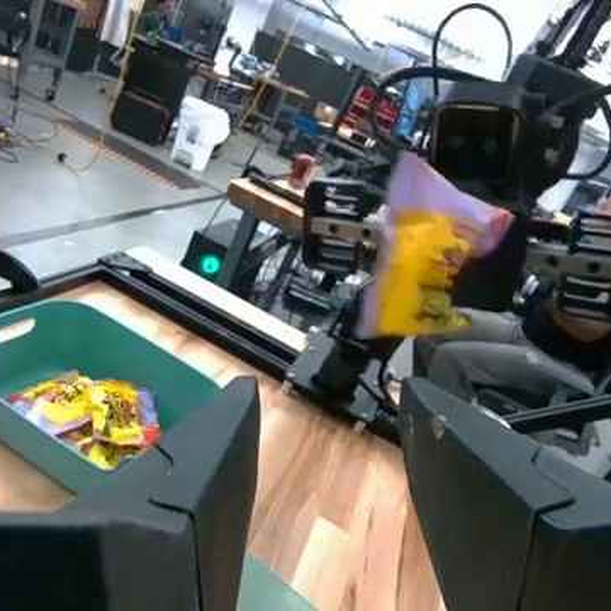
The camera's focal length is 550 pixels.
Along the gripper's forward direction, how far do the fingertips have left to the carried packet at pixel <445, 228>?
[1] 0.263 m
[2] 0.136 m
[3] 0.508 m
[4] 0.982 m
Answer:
2
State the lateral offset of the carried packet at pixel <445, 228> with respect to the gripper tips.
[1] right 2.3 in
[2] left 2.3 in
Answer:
1
